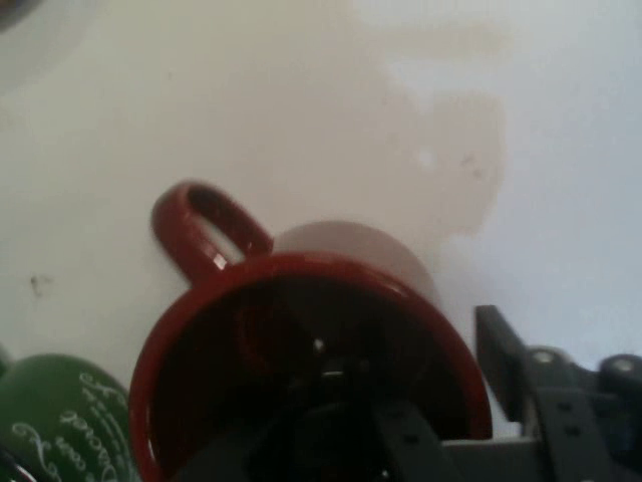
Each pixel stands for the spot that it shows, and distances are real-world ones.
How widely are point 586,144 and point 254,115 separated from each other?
12.8 cm

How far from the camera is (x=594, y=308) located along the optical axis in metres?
0.24

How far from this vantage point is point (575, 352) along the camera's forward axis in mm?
249

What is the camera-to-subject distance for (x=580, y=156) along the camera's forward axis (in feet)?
0.77

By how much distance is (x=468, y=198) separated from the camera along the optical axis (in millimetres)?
240

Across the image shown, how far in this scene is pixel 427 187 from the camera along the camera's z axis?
24.1 cm

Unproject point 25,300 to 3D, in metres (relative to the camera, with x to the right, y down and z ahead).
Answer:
(-0.128, 0.026, 0.266)

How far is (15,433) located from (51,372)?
4.4cm

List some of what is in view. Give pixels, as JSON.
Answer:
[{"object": "mug", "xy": [300, 341]}]

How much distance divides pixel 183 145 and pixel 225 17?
52mm

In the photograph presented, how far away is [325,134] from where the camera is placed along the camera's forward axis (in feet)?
0.79

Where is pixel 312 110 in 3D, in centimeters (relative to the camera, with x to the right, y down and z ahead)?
(-0.4, -5.1, 23.8)

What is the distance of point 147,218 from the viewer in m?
0.25

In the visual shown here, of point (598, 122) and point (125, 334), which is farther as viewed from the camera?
point (125, 334)

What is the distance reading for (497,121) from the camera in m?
0.23

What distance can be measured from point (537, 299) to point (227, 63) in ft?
0.51
